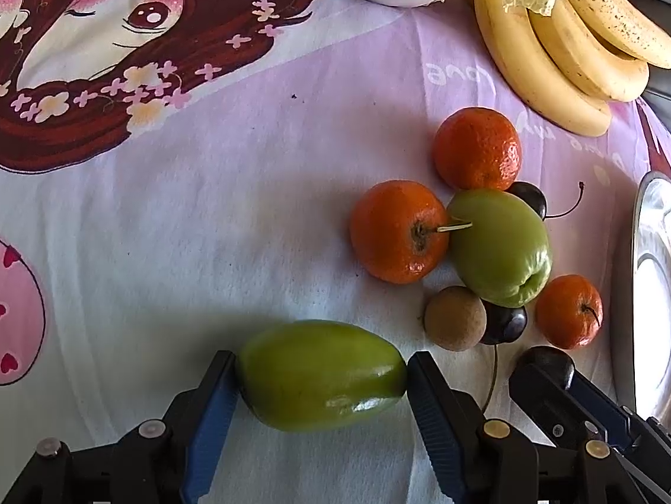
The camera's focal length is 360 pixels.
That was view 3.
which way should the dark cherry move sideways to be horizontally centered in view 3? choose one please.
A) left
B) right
A

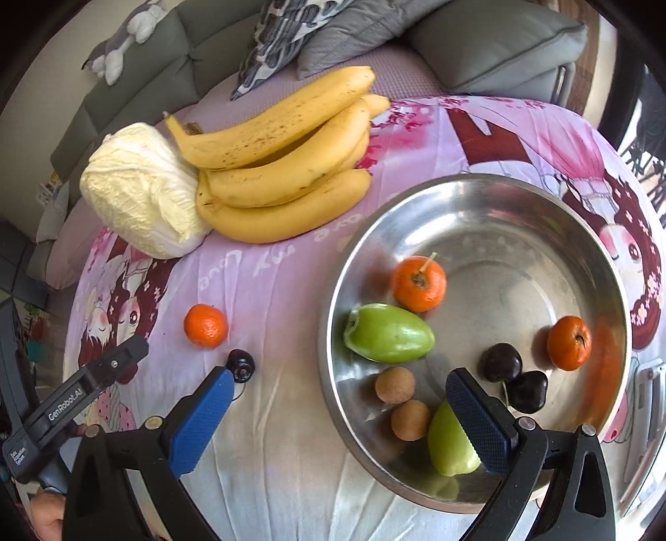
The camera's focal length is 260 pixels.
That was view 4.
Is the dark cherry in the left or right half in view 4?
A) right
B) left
A

